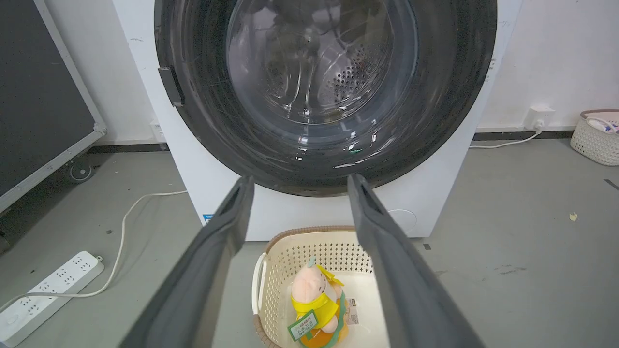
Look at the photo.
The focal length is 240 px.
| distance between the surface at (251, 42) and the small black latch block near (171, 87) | 14.6 centimeters. |
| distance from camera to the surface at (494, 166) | 90.7 centimeters. |
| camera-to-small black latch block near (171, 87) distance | 36.7 centimeters. |
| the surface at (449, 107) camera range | 36.8 centimeters. |
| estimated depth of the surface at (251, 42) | 38.6 centimeters. |
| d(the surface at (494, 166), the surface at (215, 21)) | 106.9 centimeters. |
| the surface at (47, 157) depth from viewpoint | 78.9 centimeters. |
